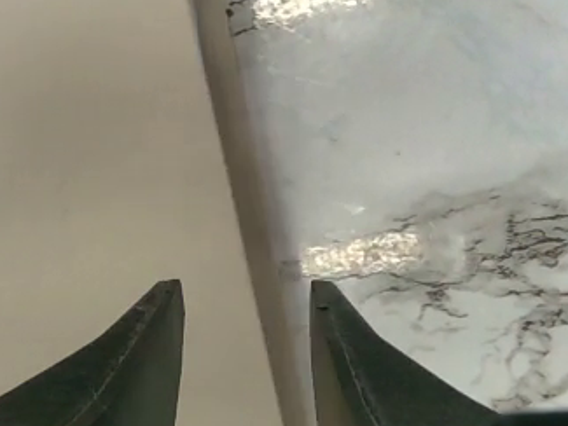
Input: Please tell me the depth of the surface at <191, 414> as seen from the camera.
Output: I'd estimate 26.4 centimeters.
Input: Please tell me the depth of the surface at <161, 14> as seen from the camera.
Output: I'd estimate 22.5 centimeters.
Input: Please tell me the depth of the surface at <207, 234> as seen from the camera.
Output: I'd estimate 24.2 centimeters.
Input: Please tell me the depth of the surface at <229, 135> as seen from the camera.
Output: I'd estimate 23.4 centimeters.
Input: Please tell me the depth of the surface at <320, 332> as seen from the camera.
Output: I'd estimate 12.8 centimeters.
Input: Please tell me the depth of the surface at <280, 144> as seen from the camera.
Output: I'd estimate 23.0 centimeters.
